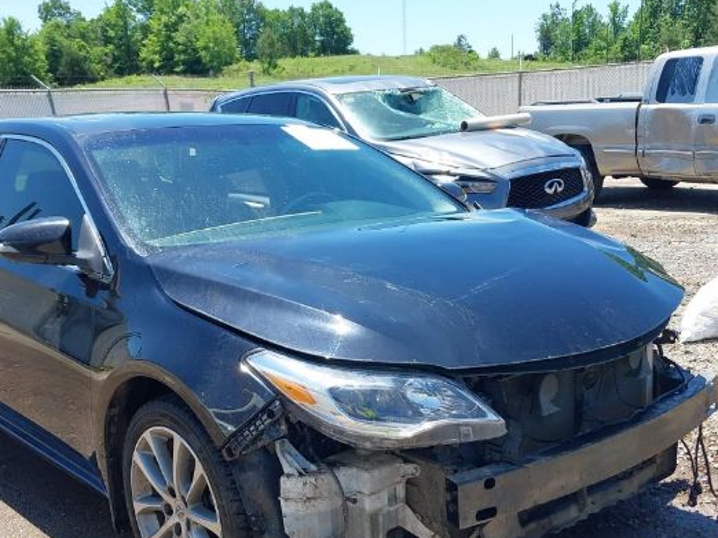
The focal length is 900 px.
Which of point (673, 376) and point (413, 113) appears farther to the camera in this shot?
point (413, 113)

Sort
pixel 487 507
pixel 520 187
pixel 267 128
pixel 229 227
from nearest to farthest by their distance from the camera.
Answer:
pixel 487 507
pixel 229 227
pixel 267 128
pixel 520 187

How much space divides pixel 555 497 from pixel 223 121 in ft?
8.04

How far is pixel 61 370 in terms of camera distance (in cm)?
355

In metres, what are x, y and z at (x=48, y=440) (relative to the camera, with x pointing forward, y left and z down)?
(3.81, 1.32, 0.73)

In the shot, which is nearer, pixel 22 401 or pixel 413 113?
pixel 22 401

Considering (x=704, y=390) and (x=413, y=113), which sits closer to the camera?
(x=704, y=390)

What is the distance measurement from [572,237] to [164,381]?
1.70 m

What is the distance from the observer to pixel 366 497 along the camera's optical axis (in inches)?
99.9

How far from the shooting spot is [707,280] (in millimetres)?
7392

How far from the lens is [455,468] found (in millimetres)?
2567

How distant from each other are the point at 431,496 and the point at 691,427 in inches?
44.8

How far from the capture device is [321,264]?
308 centimetres

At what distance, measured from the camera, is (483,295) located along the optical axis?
290cm

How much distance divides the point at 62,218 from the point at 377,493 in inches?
70.4

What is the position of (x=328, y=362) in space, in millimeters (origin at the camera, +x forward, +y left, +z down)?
(2626, 90, 274)

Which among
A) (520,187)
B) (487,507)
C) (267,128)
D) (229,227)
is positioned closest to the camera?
(487,507)

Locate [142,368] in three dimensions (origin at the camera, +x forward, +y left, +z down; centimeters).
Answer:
(302, 73, 33)

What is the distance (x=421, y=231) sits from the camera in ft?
11.6

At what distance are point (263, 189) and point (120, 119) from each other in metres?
0.83

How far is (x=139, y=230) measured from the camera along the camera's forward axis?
11.3ft

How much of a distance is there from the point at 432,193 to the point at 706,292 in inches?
99.5

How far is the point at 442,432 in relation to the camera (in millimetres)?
2453
